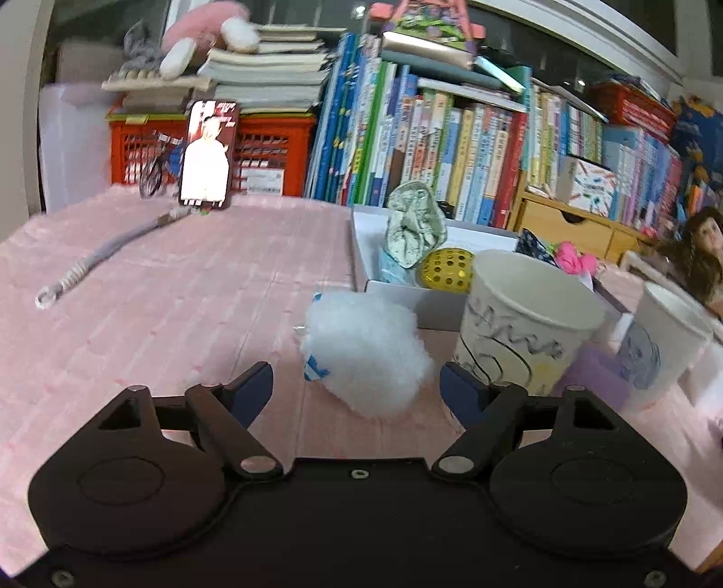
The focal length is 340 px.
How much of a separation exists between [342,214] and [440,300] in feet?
0.91

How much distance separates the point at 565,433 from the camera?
6.2 cm

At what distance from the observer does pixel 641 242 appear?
1.812 ft

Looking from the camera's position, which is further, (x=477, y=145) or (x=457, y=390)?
(x=477, y=145)

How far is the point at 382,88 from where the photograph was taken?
1.576 ft

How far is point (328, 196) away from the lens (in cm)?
54.4

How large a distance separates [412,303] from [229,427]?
188 millimetres

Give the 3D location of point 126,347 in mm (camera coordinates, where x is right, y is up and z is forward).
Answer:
(-151, -40, 179)

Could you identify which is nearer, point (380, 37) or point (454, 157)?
point (380, 37)

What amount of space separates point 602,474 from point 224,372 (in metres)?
0.19

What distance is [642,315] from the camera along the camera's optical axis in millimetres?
179

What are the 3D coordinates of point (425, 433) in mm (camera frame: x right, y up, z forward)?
(36, -80, 168)

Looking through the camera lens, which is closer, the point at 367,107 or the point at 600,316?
the point at 600,316

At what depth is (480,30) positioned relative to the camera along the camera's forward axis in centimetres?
50.0

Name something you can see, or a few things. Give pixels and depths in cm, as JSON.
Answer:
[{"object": "pink-clothed tabletop", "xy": [180, 294], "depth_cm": 24.2}, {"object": "white cotton tuft", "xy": [363, 351], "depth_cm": 15.5}]

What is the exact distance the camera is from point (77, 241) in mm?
286

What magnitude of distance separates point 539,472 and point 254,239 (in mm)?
351

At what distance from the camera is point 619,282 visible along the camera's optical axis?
466mm
